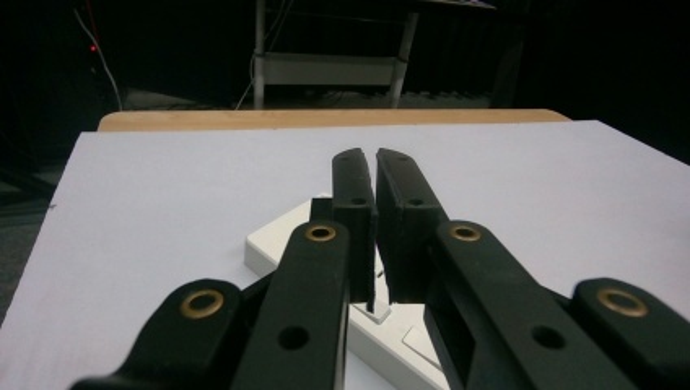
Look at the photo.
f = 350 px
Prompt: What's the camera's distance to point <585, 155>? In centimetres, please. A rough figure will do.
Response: 53 cm

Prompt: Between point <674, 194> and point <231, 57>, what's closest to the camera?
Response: point <674, 194>

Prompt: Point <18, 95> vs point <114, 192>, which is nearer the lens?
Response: point <114, 192>

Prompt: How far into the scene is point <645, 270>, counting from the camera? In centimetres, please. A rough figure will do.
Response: 32 cm

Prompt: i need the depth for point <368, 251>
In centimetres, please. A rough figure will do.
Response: 9 cm

